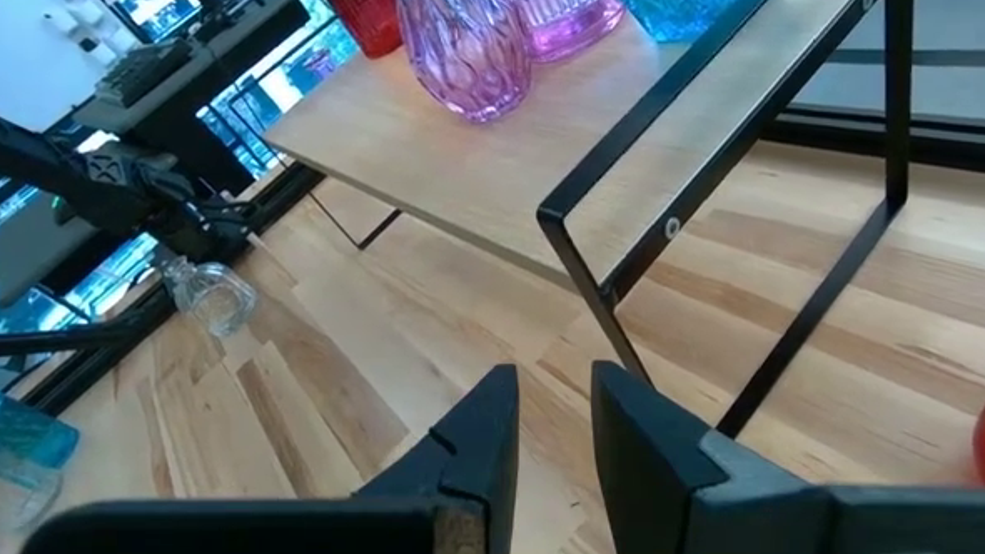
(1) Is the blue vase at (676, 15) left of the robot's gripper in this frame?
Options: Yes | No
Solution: No
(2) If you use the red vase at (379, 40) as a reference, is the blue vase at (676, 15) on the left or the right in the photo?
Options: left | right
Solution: right
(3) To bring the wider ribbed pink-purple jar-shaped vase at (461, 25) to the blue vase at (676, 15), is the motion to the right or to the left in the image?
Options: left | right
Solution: right
